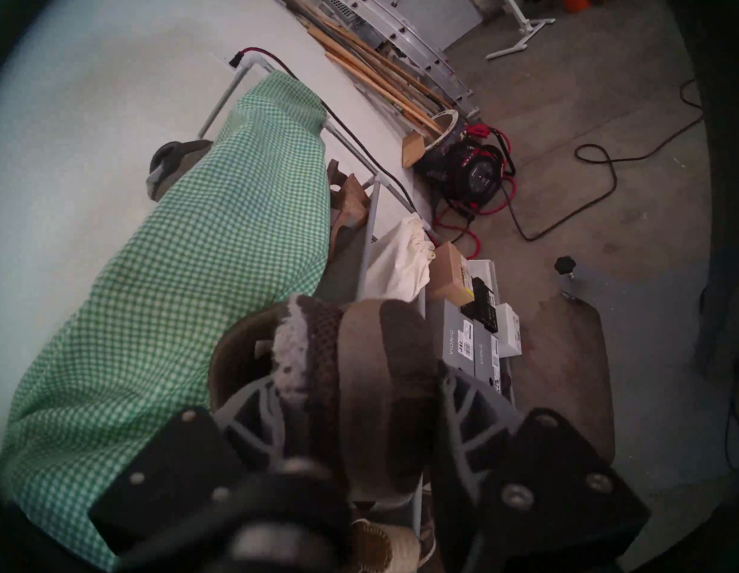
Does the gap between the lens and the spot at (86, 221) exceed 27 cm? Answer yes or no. Yes
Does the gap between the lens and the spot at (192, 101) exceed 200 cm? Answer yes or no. No
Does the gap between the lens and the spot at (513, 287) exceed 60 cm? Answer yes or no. Yes
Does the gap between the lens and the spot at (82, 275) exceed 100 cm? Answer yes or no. No
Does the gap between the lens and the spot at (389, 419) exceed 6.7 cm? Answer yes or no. Yes
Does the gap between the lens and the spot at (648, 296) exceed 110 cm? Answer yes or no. No
